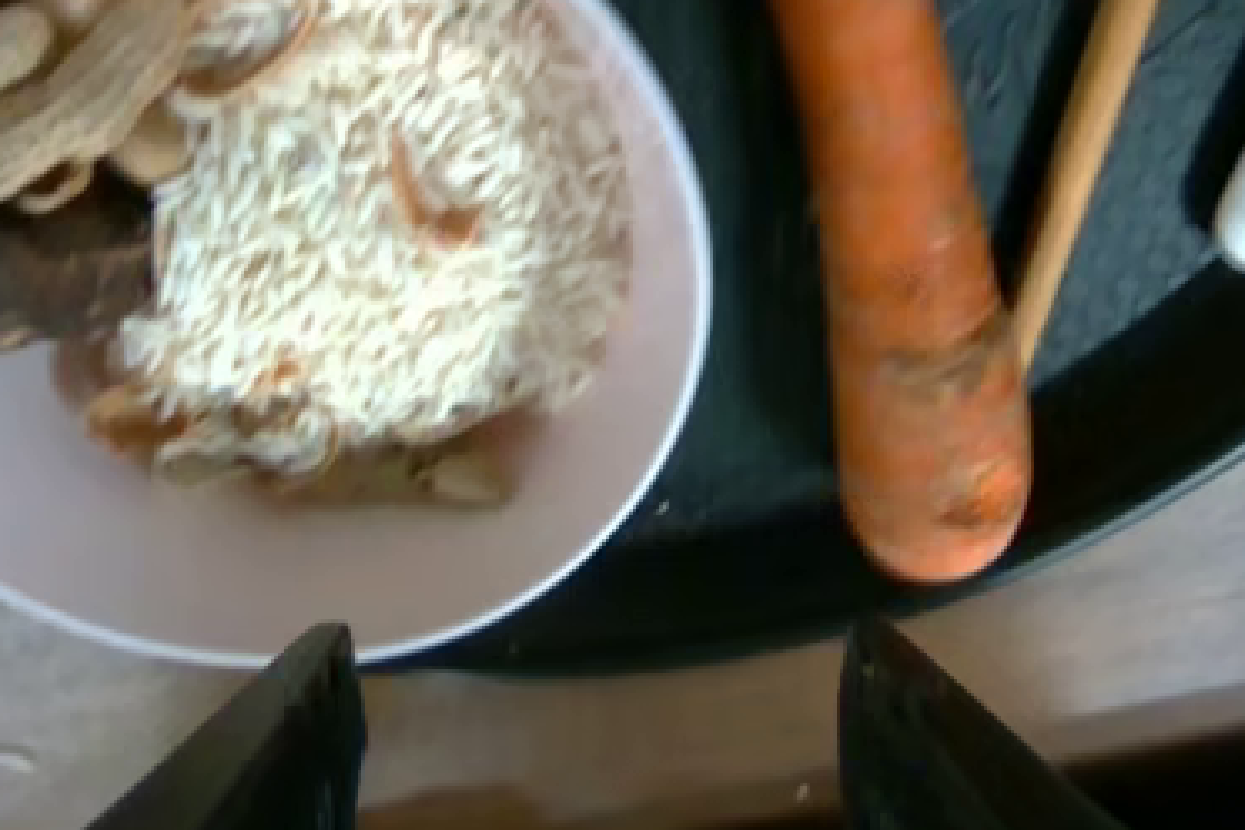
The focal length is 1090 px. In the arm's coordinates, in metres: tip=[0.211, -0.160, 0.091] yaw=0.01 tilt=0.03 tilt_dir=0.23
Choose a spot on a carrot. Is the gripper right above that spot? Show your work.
Carrot: pixel (891, 229)
Where the gripper would land: (587, 310)
Error right in the picture ≈ 0.045 m
Error up in the picture ≈ 0.012 m
Picture right, in the arm's axes = (cos(yaw), sin(yaw)) = (cos(0.01), sin(0.01)) = (1.000, 0.010)
Picture up, in the arm's axes = (-sin(yaw), cos(yaw)) = (-0.010, 1.000)
Move = error right × picture right + error up × picture up = 0.045 × (1.000, 0.010) + 0.012 × (-0.010, 1.000) = (0.045, 0.012) m
New position = tip + move = (0.211, -0.160) + (0.045, 0.012) = (0.256, -0.148) m
Distance to move = √(0.045² + 0.012²) = 0.047 m
Lined up (within 0.02 m)? 0.047 ≥ 0.02, so no
